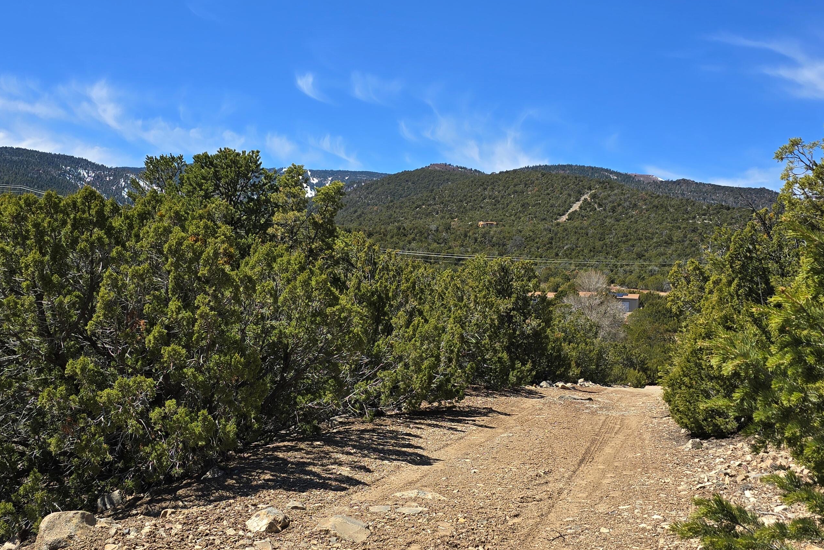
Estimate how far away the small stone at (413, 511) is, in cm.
608.2
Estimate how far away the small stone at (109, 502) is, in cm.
613.3
